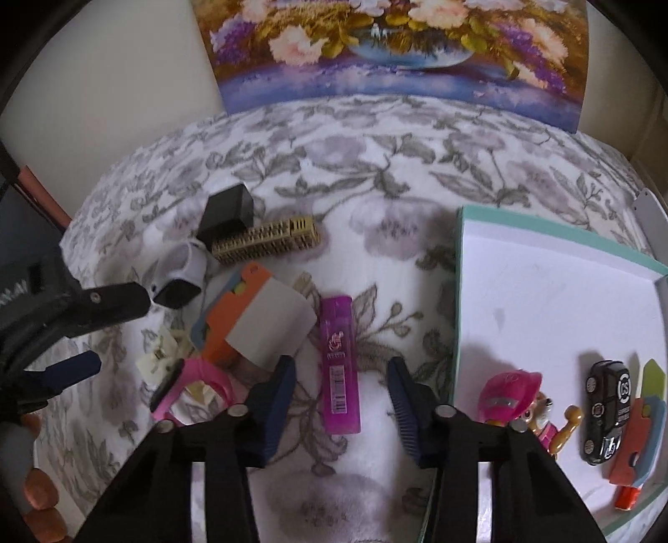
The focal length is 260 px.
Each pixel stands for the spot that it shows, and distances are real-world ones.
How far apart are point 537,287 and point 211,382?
0.679ft

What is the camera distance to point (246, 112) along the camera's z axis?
31.5 cm

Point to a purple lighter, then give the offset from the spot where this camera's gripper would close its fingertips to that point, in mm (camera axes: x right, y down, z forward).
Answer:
[340,363], offset (0, 0, 4)

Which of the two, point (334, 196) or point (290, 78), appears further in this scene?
point (290, 78)

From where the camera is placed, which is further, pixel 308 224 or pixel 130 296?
pixel 308 224

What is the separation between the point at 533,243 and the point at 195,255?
24.6 centimetres

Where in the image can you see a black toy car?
(605, 413)

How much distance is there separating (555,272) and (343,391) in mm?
169

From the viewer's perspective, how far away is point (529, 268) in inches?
5.59

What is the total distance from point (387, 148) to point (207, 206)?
0.17m

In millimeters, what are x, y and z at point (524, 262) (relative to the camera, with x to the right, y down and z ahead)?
(130, -22, 144)

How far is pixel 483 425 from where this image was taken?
6.8 centimetres

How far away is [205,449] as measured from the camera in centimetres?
6.1

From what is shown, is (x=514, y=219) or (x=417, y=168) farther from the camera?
(x=417, y=168)

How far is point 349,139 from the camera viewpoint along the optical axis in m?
0.22

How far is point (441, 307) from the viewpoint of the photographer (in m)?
0.15

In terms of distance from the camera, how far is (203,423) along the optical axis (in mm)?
69

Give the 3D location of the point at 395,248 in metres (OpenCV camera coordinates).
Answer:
(0.038, -0.030, 0.167)

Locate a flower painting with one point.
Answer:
[397, 50]

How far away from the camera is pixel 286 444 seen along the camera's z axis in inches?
5.01

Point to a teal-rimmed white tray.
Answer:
(463,292)
